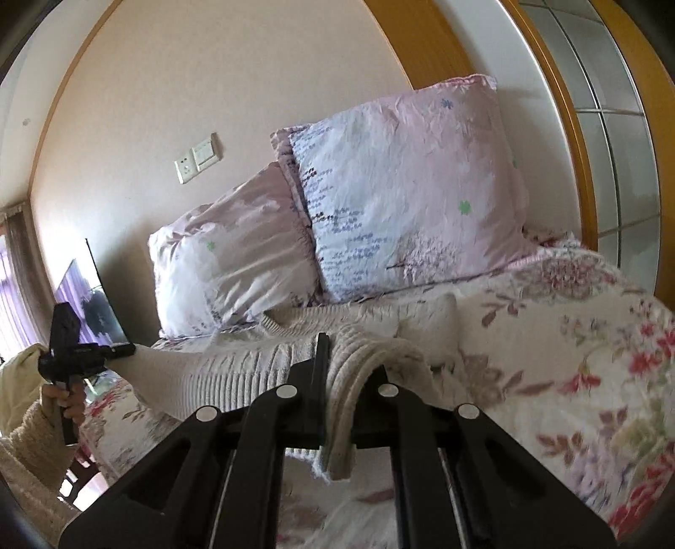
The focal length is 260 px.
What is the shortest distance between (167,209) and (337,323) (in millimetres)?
665

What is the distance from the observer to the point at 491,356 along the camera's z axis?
0.805 ft

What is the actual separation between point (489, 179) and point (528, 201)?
0.125m

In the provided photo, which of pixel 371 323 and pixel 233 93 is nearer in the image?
pixel 371 323

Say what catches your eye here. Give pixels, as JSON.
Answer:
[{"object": "television", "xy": [91, 304]}]

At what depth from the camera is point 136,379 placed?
0.840 feet

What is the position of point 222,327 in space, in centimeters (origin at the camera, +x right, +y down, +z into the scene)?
(-27.2, 12.4, 57.1)

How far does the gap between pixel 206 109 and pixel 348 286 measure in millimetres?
613

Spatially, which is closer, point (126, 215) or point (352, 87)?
point (352, 87)

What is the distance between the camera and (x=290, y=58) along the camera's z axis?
45.8 centimetres

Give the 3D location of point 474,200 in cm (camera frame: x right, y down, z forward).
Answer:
(22.9, -12.5, 37.8)

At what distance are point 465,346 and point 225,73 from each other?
81.0 centimetres

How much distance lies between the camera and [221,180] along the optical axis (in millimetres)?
615

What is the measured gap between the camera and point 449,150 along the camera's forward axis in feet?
1.234

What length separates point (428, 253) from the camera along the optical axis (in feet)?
1.406

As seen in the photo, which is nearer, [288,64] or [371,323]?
[371,323]

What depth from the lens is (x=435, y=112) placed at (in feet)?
1.236

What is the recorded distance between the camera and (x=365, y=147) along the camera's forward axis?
42.8 cm
